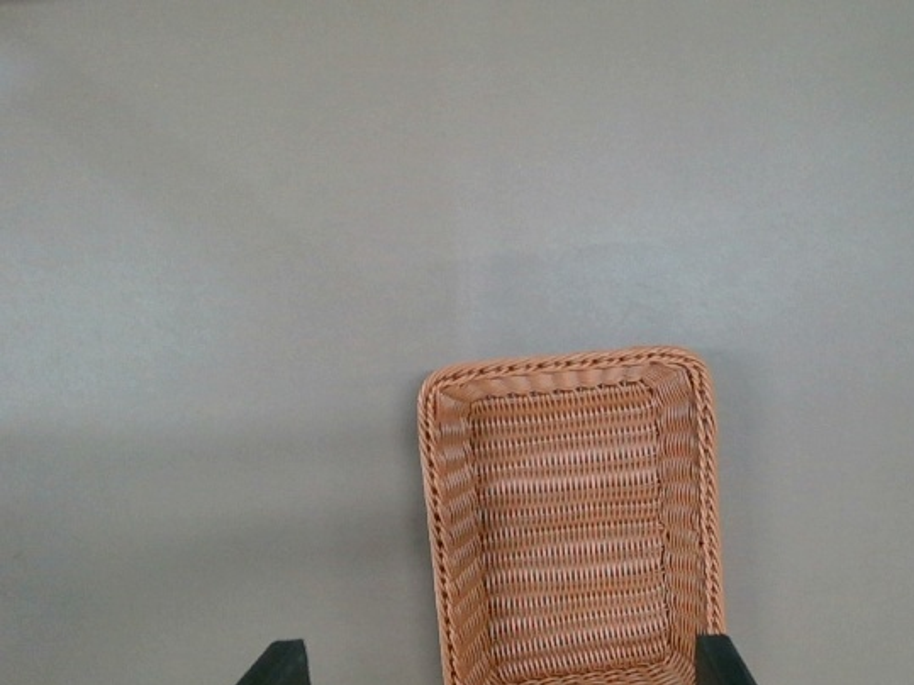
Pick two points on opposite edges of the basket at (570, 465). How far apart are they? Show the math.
Actual size ≈ 24.1 cm
Opposite edges: (434, 561), (717, 536)
Size in the image = √((717 - 434)² + (561 - 536)²) = 284 px
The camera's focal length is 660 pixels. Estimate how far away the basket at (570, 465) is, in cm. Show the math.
Distance from the camera = focal length · actual size / size in the image = 660 · 24.1 / 284 = 56.0 cm
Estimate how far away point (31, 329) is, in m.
0.581
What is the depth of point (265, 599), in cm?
60.7
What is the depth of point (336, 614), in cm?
61.0
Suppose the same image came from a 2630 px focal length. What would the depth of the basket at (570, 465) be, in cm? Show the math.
Distance from the camera = focal length · actual size / size in the image = 2630 · 24.1 / 284 = 223.2 cm
